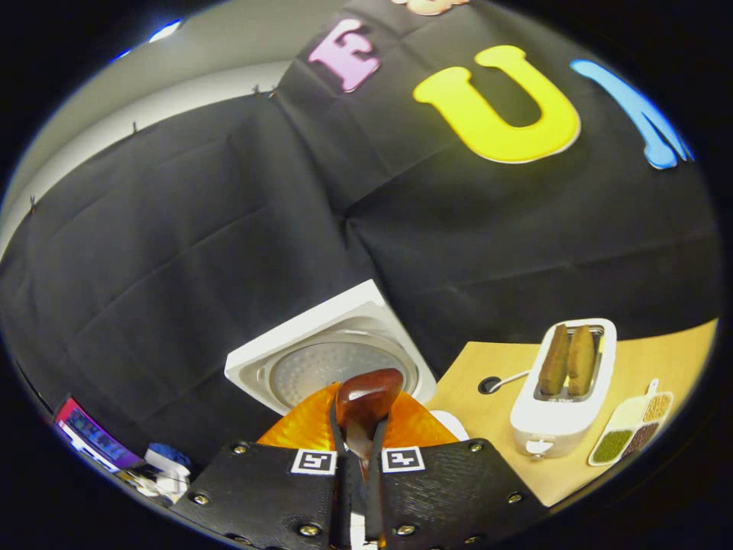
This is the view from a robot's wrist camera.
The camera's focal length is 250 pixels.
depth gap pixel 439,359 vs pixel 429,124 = 319 mm.
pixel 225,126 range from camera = 694 mm.
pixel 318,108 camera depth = 590 mm.
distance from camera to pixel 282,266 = 881 mm.
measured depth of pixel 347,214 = 753 mm.
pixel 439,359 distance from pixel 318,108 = 1003 mm.
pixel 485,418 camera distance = 361 mm.
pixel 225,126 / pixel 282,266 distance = 721 mm.
